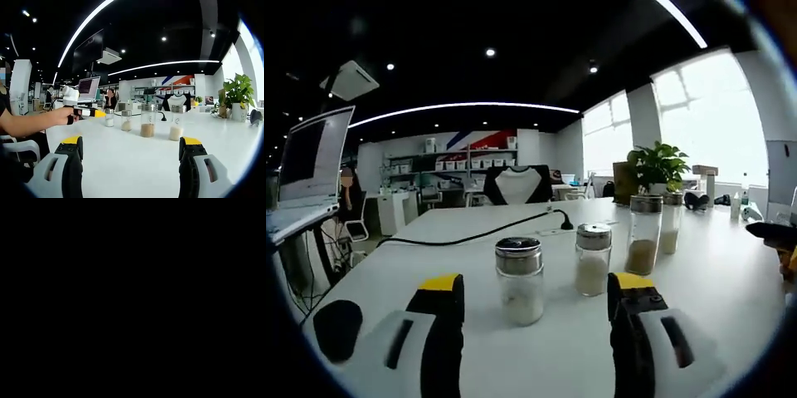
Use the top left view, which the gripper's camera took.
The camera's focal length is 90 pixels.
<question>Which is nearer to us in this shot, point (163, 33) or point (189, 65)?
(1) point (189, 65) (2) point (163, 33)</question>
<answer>(2) point (163, 33)</answer>
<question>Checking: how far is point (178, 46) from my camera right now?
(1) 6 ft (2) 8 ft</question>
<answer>(2) 8 ft</answer>
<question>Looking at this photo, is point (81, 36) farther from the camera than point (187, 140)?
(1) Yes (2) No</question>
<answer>(1) Yes</answer>
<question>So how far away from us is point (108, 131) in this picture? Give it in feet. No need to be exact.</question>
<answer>1 ft</answer>
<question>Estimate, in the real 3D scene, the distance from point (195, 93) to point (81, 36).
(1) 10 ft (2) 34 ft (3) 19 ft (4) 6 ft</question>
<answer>(3) 19 ft</answer>
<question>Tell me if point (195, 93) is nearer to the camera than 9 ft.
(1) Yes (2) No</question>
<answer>(2) No</answer>
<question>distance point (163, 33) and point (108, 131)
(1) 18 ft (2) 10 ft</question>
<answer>(2) 10 ft</answer>
